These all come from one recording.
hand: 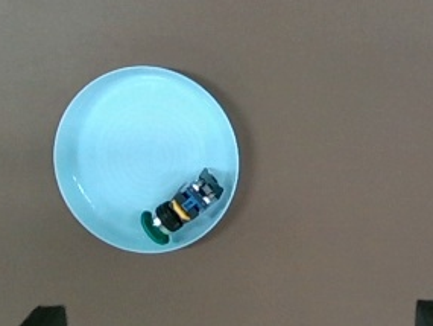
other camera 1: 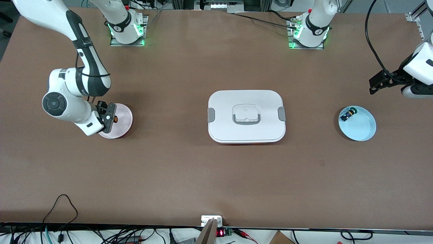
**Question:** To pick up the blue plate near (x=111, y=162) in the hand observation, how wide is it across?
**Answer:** Looks like 7.3 in.

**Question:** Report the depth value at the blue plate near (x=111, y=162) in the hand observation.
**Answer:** 23.3 in, roughly.

